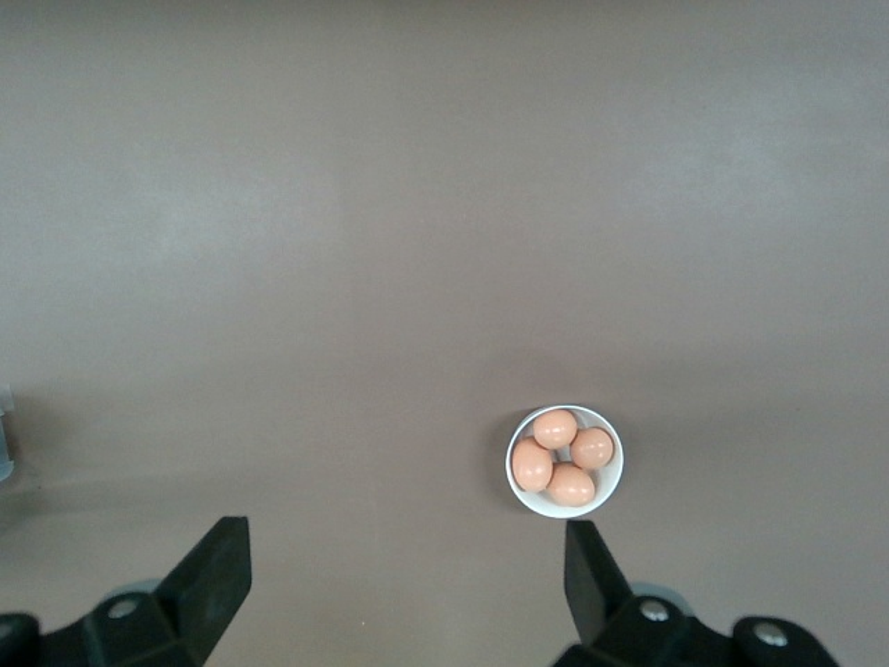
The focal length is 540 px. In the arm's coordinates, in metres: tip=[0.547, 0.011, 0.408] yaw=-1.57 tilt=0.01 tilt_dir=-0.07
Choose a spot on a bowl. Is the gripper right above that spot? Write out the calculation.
Bowl: pixel (606, 478)
Going straight down, the gripper lands at: (433, 352)
Error right in the picture: about 0.172 m
Error up in the picture: about -0.123 m
Picture right, in the arm's axes = (cos(yaw), sin(yaw)) = (cos(-1.57), sin(-1.57)) = (0.001, -1.000)
Picture up, in the arm's axes = (-sin(yaw), cos(yaw)) = (1.000, 0.001)
Move = error right * picture right + error up * picture up = 0.172 * (0.001, -1.000) + (-0.123) * (1.000, 0.001) = (-0.123, -0.172) m
New position = tip + move = (0.547, 0.011) + (-0.123, -0.172) = (0.424, -0.161) m
Distance to move = sqrt((-0.123)^2 + (-0.172)^2) = 0.211 m
Lined up (within 0.02 m)? 0.211 >= 0.02, so no
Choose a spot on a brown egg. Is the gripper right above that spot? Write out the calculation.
Brown egg: pixel (572, 489)
Going straight down, the gripper lands at: (433, 352)
Error right in the picture: about 0.135 m
Error up in the picture: about -0.129 m
Picture right, in the arm's axes = (cos(yaw), sin(yaw)) = (cos(-1.57), sin(-1.57)) = (0.001, -1.000)
Picture up, in the arm's axes = (-sin(yaw), cos(yaw)) = (1.000, 0.001)
Move = error right * picture right + error up * picture up = 0.135 * (0.001, -1.000) + (-0.129) * (1.000, 0.001) = (-0.129, -0.135) m
New position = tip + move = (0.547, 0.011) + (-0.129, -0.135) = (0.418, -0.124) m
Distance to move = sqrt((-0.129)^2 + (-0.135)^2) = 0.187 m
Lined up (within 0.02 m)? 0.187 >= 0.02, so no
